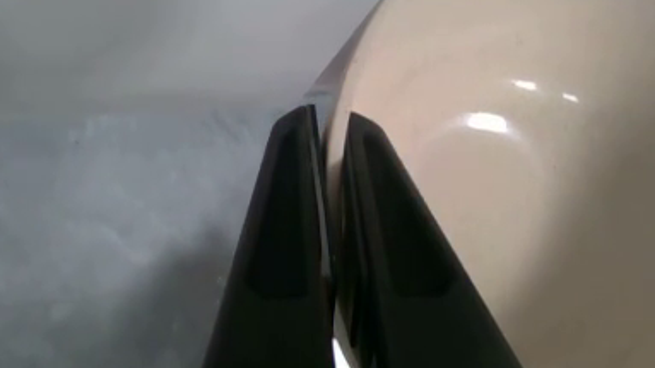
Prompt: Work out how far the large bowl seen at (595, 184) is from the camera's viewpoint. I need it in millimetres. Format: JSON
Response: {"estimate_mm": 191}

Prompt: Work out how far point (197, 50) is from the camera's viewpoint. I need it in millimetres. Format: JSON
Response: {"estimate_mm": 536}

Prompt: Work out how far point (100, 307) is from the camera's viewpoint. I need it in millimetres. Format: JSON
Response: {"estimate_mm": 739}

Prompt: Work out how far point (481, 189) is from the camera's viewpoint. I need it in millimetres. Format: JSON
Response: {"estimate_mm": 184}

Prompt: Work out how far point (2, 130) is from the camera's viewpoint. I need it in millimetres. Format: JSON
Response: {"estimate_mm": 711}

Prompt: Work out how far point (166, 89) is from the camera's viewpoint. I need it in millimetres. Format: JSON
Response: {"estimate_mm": 652}

